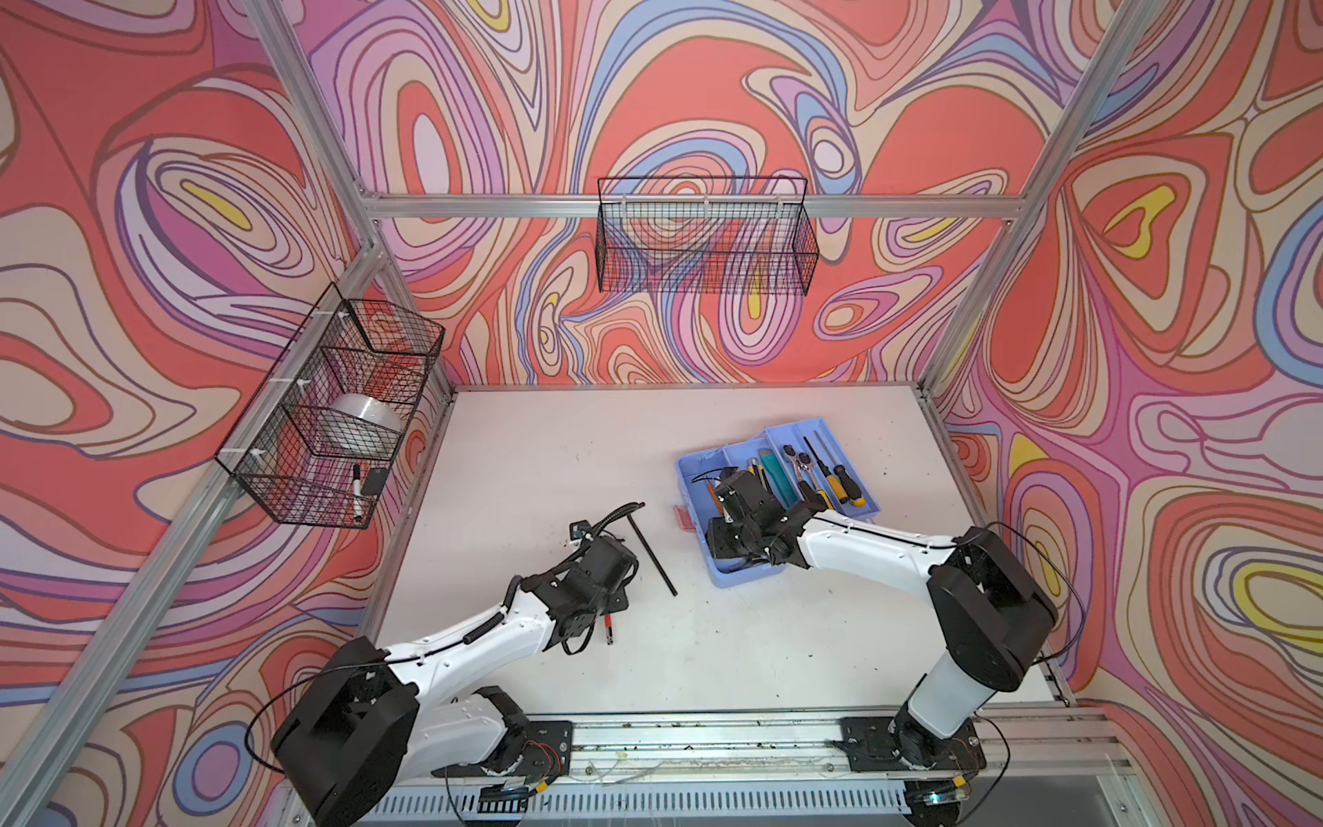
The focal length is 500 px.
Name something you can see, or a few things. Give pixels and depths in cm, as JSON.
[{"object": "black yellow ratchet wrench", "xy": [805, 460], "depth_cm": 94.9}, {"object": "aluminium front rail", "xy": [600, 748], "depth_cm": 76.1}]
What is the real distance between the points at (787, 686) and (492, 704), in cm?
46.1
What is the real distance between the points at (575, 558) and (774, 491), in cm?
42.2
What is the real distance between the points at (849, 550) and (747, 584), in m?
0.376
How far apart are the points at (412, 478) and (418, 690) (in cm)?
77.2
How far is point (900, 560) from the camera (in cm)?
52.1
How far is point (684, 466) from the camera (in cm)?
102.4
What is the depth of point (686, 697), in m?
0.797
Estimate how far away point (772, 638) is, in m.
0.853
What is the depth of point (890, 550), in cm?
54.1
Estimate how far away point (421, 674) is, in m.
0.449
